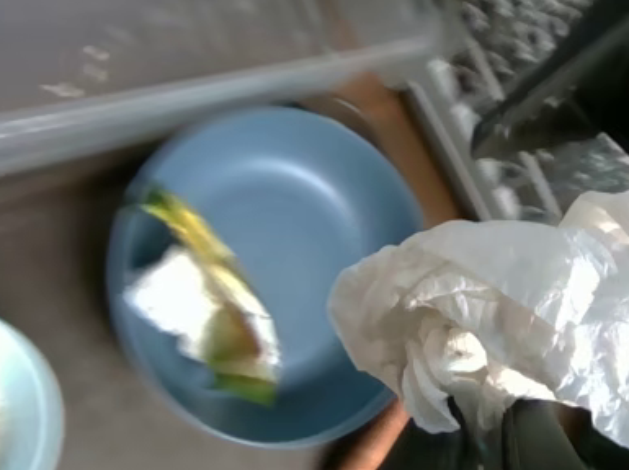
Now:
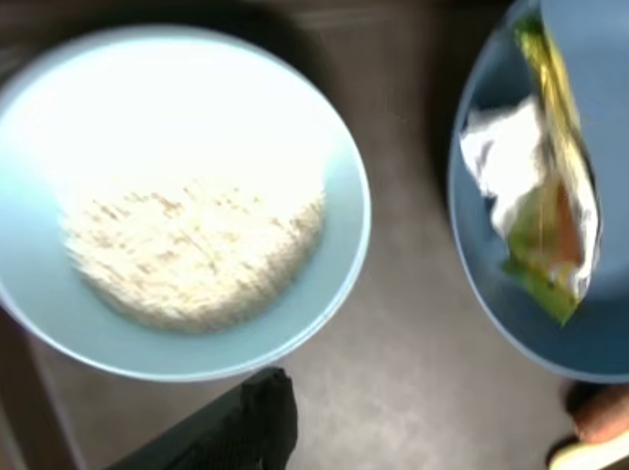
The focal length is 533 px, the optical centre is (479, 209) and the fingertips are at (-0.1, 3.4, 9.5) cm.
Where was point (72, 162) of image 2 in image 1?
out of view
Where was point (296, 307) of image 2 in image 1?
out of view
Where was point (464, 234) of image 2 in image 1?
[159, 372]
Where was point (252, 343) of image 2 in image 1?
out of view
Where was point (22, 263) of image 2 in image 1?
out of view
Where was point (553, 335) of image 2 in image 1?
[270, 420]
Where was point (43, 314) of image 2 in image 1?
out of view
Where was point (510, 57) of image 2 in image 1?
[149, 222]
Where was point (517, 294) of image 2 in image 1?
[231, 402]
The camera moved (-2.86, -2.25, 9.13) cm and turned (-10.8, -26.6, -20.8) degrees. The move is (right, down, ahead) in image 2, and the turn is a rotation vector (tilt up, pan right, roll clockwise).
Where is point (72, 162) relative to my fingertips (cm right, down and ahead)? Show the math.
Match in image 1: out of view, so can't triangulate
Depth ≈ 19.0 cm
Right of the camera ≈ -14.7 cm
Down from the camera ≈ -1.7 cm
From the fingertips = (right, down, depth) − fingertips = (-14.7, -1.7, 19.0) − (-0.1, 3.4, 9.5) = (-14.6, -5.1, 9.5) cm
Would closing now pinch that exact spot? no
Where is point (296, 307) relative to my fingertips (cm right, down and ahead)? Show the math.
Match in image 1: out of view, so can't triangulate
Depth ≈ 21.4 cm
Right of the camera = (x − centre x) × depth / focal length = (296 − 479) × 21.4 / 533 = -7.3 cm
Down from the camera = (y − centre y) × depth / focal length = (307 − 209) × 21.4 / 533 = 3.9 cm
From the fingertips = (right, down, depth) − fingertips = (-7.3, 3.9, 21.4) − (-0.1, 3.4, 9.5) = (-7.2, 0.5, 11.9) cm
Would closing now pinch that exact spot? no
